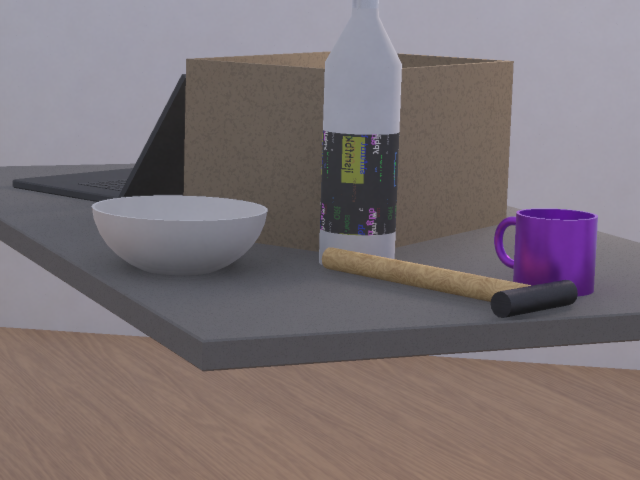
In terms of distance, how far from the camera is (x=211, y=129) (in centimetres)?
222.3

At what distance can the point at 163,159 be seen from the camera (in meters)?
2.47

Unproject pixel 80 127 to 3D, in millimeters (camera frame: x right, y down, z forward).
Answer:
(-711, -334, 5305)

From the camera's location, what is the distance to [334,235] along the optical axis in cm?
204.1

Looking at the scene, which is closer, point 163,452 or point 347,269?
point 347,269

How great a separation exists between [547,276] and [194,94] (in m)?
0.56

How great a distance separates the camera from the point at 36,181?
103.14 inches

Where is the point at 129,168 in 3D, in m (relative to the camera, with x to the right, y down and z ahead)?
(-0.299, -0.112, 2.807)

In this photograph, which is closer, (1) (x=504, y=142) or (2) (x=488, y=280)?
(2) (x=488, y=280)

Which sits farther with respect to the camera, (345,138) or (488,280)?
(345,138)

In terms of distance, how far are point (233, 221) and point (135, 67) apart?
338.6cm

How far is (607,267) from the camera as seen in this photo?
6.911 feet

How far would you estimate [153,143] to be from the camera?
243.1cm

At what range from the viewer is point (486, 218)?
7.838ft

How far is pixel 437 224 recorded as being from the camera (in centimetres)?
228.1

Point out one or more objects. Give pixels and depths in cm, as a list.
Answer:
- hammer [456, 282]: 188.7 cm
- bowl [179, 237]: 191.2 cm

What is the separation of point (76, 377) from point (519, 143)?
1411mm

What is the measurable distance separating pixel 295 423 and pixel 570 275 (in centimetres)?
257.9
